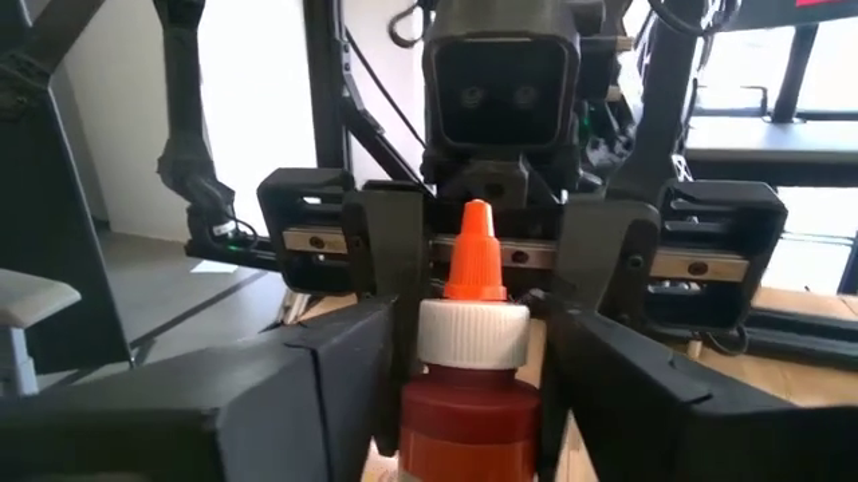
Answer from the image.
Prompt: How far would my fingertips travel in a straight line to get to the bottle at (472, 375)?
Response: around 2cm

